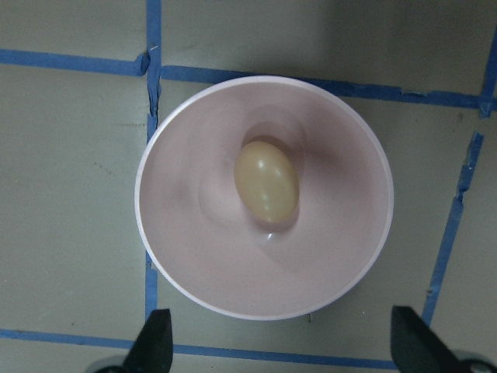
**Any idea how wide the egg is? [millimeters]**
42 mm

